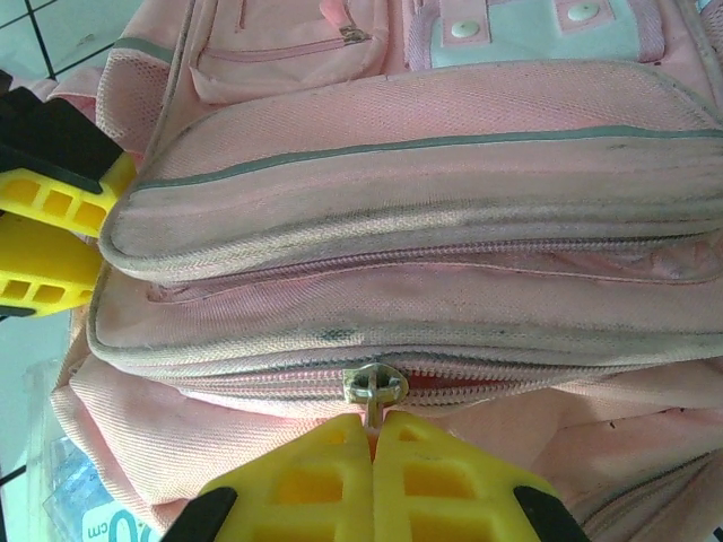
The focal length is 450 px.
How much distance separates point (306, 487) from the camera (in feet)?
0.236

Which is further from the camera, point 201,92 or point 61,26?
point 61,26

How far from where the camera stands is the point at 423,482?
71 millimetres

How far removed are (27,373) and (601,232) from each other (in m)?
0.310

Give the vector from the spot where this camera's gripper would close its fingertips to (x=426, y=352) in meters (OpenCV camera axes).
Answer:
(0.015, -0.014, 0.023)

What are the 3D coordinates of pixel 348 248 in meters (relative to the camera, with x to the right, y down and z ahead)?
(-0.004, -0.008, 0.136)

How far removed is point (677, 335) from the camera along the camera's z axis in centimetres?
11.8

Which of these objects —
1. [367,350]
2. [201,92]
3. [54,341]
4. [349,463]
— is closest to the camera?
[349,463]

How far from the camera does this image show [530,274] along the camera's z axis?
0.432 ft

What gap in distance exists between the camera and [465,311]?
0.395ft

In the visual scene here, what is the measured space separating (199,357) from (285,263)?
0.038 metres

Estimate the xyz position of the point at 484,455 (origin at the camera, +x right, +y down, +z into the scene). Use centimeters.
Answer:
(2.0, 2.9, 7.2)

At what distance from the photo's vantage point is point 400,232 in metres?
0.132

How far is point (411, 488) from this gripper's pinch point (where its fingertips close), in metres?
0.024

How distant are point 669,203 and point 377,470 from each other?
0.121m

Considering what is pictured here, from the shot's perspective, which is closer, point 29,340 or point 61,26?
point 29,340

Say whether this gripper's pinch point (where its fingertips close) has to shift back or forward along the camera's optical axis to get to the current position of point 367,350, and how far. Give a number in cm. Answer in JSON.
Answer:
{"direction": "forward", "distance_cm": 2.3}

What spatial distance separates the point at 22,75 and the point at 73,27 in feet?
0.203

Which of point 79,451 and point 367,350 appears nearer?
point 367,350

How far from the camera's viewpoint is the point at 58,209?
0.542 ft

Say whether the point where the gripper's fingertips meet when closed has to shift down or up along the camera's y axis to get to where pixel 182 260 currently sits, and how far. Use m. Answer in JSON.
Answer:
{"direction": "up", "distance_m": 0.039}

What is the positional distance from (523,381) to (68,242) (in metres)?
0.196

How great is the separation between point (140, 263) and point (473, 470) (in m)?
0.125

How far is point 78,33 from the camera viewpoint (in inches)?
15.23

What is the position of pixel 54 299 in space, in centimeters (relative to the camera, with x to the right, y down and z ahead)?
(-13.4, 1.0, 19.3)

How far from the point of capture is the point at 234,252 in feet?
0.467

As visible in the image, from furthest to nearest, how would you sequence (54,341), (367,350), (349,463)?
(54,341), (367,350), (349,463)
